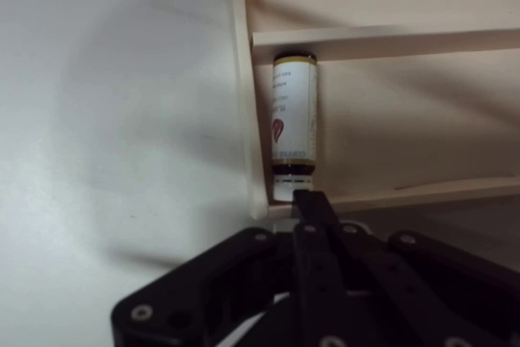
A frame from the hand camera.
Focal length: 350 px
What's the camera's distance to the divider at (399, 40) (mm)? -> 203 millimetres, roughly.
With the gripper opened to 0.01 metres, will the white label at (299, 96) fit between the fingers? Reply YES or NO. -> NO
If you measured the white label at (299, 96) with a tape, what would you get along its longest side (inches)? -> around 2.1 inches
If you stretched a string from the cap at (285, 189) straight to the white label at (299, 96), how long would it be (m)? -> Around 0.051 metres, point to point.
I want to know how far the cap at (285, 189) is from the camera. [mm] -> Its depth is about 190 millimetres.
